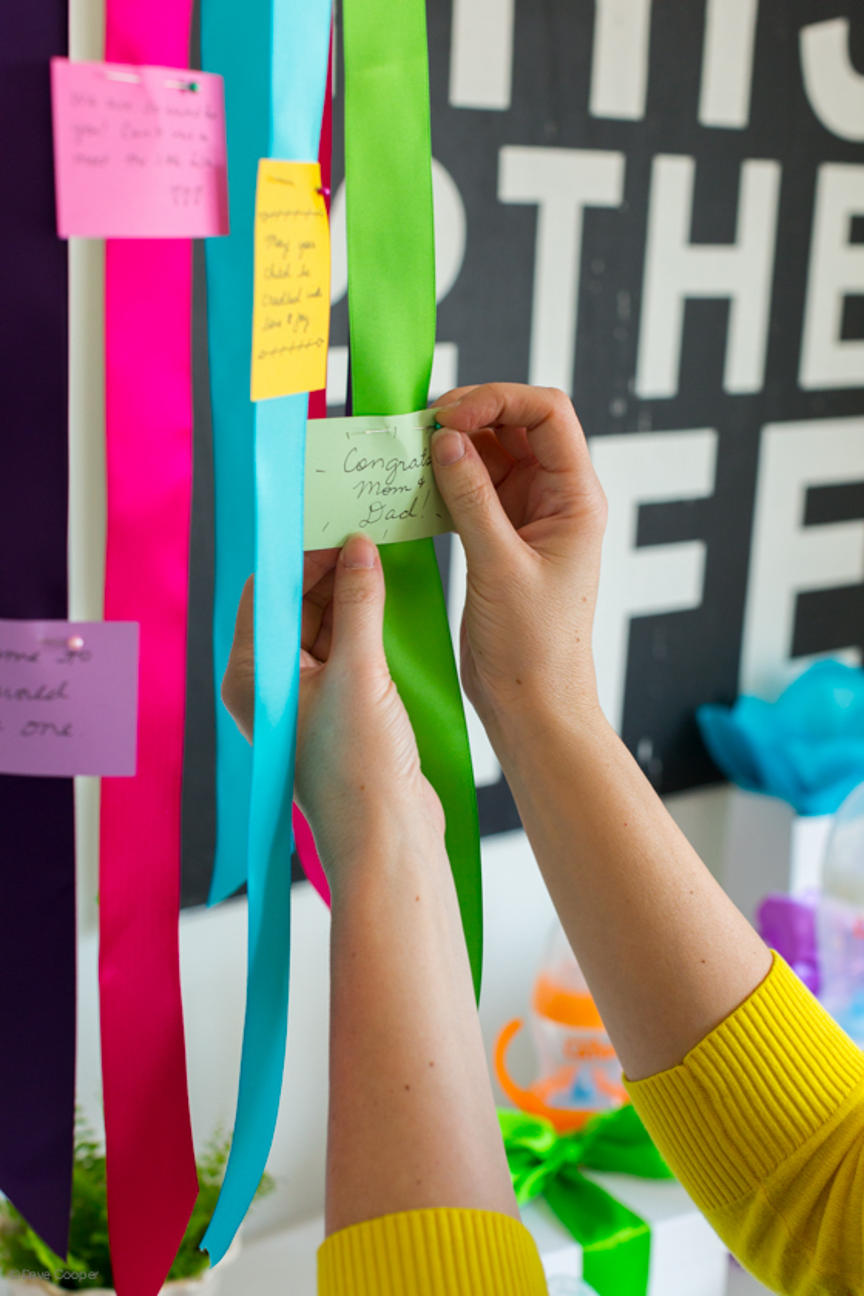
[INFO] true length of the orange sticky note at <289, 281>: 0.099 m.
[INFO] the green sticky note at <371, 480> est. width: 0.061 m.
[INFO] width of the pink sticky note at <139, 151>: 0.091 m.
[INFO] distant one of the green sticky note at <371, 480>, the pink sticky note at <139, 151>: The green sticky note.
